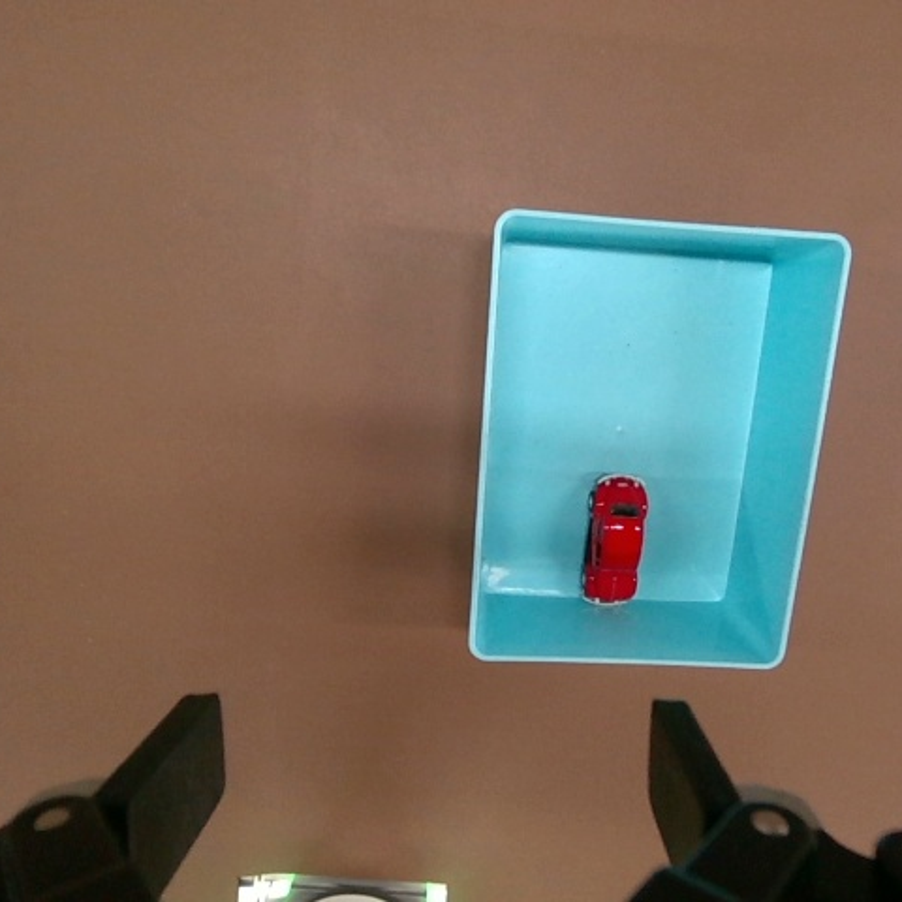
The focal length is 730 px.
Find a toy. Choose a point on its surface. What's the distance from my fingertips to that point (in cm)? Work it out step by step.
Where the fingertips would meet: pixel (443, 718), depth ≈ 16.4 cm
Toy: pixel (619, 508), depth ≈ 58.2 cm
Forward = object depth − fingertip depth = 58.2 − 16.4 = 41.8 cm
Right of the fingertips ≈ 11.3 cm
Down from the fingertips ≈ -1.6 cm
Distance = √(forward² + right² + down²) = √(41.8² + 11.3² + (-1.6)²) = 43.3 cm
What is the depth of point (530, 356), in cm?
58.9
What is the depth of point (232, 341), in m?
0.58
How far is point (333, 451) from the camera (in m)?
0.60
